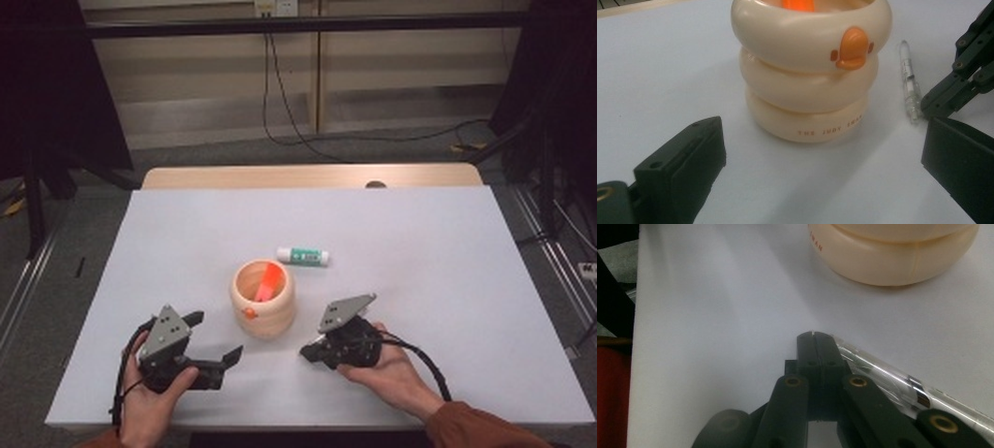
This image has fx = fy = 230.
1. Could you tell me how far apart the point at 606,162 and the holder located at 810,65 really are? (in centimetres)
16.6
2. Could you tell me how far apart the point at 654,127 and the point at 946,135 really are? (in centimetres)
20.5
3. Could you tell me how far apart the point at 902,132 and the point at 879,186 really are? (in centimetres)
5.9
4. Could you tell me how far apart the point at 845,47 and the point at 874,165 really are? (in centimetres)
9.8
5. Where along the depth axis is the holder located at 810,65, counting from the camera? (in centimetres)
12.0
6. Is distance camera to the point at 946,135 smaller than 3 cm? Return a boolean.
false
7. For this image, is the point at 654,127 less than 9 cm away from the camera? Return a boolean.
false
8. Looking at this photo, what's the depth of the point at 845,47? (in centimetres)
11.3
